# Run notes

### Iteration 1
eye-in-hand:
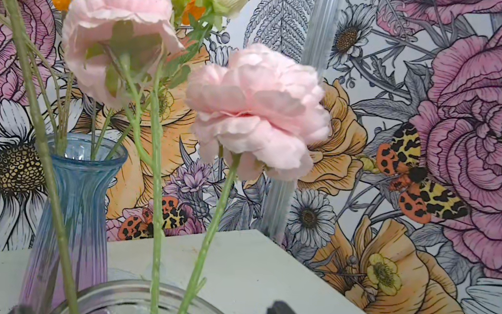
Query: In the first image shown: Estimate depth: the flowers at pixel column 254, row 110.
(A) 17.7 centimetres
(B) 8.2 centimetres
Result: (A)
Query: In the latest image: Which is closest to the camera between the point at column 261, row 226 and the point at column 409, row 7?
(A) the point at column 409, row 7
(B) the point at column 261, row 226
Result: (A)

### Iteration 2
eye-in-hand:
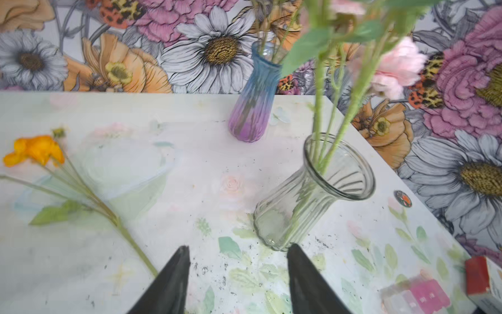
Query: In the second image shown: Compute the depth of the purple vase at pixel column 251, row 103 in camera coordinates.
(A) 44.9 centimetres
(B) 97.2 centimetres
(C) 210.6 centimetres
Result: (A)

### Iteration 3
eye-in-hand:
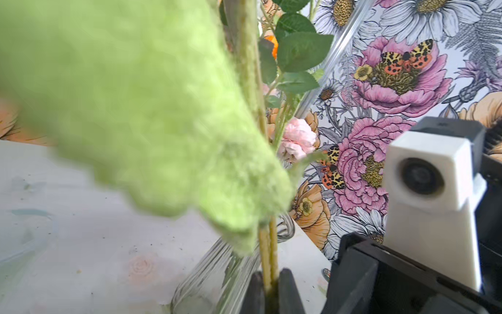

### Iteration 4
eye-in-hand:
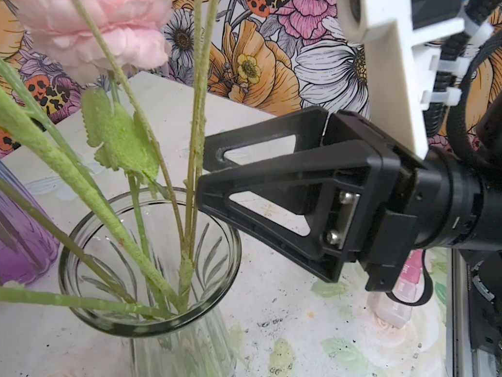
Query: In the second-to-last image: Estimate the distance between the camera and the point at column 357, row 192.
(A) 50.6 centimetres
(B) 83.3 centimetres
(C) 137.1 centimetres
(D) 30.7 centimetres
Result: (B)
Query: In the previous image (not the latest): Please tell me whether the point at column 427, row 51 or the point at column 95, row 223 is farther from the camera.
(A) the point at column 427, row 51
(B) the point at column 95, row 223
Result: (A)
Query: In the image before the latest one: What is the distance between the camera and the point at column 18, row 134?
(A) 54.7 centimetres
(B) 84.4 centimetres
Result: (A)
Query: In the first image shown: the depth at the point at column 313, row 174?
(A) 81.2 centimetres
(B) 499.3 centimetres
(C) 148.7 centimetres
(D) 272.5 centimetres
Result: (A)
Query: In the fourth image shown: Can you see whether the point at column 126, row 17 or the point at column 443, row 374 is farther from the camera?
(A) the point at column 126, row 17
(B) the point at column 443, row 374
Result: (B)
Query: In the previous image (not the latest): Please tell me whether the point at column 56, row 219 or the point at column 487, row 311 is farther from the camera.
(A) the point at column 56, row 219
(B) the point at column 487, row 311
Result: (A)
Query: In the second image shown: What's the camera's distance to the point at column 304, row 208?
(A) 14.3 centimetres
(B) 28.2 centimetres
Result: (B)
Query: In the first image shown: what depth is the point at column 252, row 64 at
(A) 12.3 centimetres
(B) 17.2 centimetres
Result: (B)
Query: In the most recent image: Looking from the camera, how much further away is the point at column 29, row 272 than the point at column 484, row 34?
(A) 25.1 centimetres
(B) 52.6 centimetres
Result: (A)
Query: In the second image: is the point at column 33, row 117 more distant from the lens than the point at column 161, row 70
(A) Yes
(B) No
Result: (B)
